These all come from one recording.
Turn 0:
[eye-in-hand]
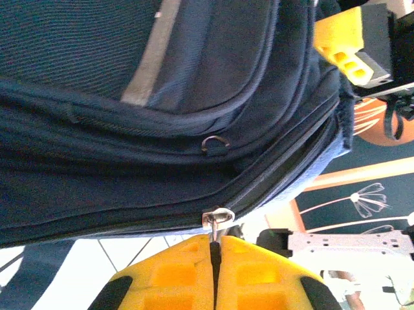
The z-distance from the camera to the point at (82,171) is 10 cm.
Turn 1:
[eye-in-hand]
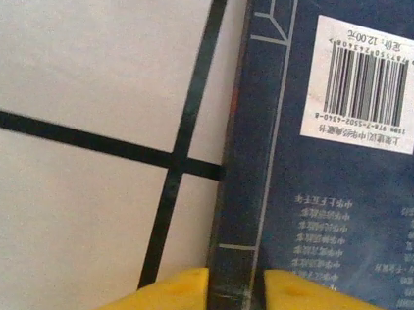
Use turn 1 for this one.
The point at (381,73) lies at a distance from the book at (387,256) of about 5 cm.
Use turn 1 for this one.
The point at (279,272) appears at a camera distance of 9 cm.
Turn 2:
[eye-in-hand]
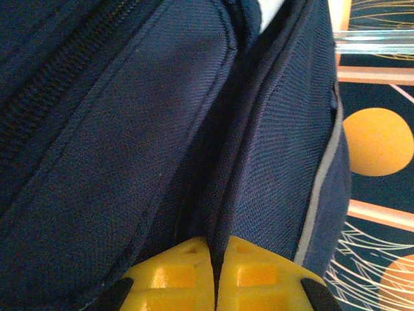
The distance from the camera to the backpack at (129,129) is 9 cm.
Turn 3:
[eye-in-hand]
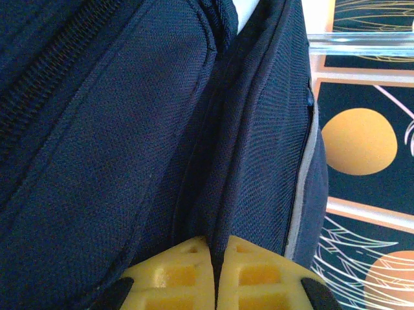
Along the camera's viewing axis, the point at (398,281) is 61 cm out.
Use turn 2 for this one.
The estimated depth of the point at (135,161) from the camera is 9 cm.
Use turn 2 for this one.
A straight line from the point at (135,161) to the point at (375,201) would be 72 cm long.
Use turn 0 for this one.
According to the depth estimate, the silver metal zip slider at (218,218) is 11 cm from the camera.
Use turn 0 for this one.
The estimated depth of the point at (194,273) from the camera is 7 cm.
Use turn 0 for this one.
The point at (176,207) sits 11 cm from the camera.
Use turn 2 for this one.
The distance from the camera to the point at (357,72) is 68 cm.
